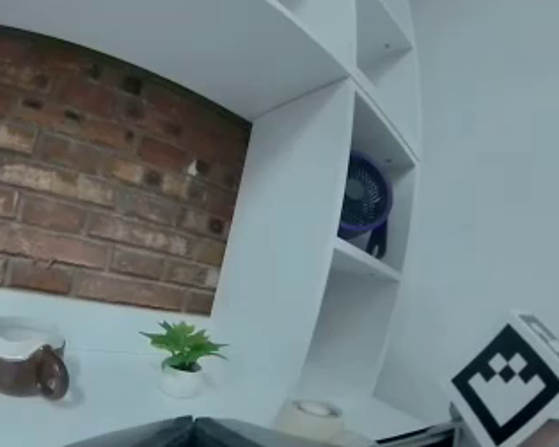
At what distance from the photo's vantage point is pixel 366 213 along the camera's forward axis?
50.6 cm

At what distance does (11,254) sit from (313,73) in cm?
58.5

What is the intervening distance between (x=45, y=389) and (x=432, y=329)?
71.3 centimetres

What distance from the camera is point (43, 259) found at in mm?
347

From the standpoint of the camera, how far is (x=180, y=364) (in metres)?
0.30

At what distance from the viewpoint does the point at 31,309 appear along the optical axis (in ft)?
0.89

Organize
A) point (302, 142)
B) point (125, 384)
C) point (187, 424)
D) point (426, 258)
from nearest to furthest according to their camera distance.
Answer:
point (187, 424) → point (125, 384) → point (302, 142) → point (426, 258)

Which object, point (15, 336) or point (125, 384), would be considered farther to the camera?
point (125, 384)

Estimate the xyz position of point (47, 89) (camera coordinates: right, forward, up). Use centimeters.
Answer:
(-39.2, 36.0, 27.4)

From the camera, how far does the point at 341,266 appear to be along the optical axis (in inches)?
22.20

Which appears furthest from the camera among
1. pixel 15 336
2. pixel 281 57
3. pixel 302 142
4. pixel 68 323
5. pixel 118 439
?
pixel 302 142

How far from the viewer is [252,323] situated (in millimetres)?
413

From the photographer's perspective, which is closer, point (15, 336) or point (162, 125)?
point (15, 336)

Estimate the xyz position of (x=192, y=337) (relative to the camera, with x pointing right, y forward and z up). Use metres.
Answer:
(-0.107, 0.310, -0.146)

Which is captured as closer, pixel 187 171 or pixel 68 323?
pixel 68 323

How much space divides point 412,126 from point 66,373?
2.546 feet

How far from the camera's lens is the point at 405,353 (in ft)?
1.94

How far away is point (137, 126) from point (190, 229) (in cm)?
24.5

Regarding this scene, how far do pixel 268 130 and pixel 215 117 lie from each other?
0.560 feet

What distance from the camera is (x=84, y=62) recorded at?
41.0 cm

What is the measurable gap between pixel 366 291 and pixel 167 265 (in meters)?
0.44

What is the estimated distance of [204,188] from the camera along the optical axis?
598 mm

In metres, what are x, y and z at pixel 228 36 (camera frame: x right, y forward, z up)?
(-0.058, 0.368, 0.277)
